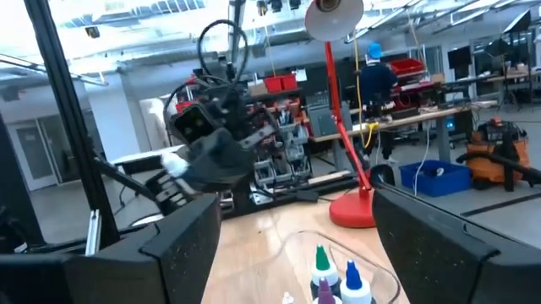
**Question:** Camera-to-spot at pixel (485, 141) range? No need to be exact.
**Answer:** Roughly 8ft.

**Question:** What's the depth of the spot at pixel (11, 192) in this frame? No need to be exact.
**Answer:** Roughly 8ft.

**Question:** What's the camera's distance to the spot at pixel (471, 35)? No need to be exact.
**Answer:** Roughly 16ft.

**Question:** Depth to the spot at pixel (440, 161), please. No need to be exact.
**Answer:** Roughly 9ft.

